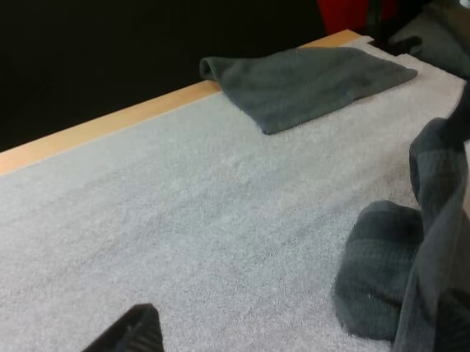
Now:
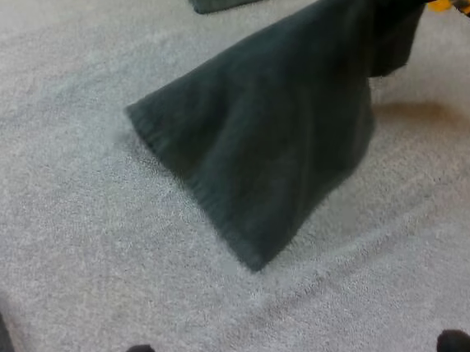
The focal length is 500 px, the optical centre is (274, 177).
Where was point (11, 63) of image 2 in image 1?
[107, 197]
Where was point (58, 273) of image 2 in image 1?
out of view
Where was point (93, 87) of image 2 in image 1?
[178, 212]
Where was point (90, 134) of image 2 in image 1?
[177, 256]
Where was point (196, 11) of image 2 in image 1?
[264, 132]
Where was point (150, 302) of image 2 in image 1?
out of view
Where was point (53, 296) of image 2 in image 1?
out of view
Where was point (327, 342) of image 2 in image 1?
out of view
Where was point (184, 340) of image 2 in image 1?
out of view
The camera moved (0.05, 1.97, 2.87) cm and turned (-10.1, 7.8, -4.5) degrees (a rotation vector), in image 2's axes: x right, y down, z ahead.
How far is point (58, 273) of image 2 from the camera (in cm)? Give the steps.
In image 1: out of view, so can't triangulate
Depth by eye ≈ 35.8 cm
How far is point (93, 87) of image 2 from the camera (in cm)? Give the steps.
In image 1: (178, 212)
Lens distortion: small
Corrected for the turn = (178, 212) rotated by (10.1, -7.8, 4.5) degrees = (105, 112)
Shift in y = 112 − 87 = 25 px
Pixels from centre = 112 − 177 = -65 px
Depth = (focal length × move down − pixels from centre × move ahead) / shift = (500 × 1.97 − (-65) × 2.87) / 25 = (985 − (-186.55)) / 25 = 1171.55 / 25 = 46.9 cm
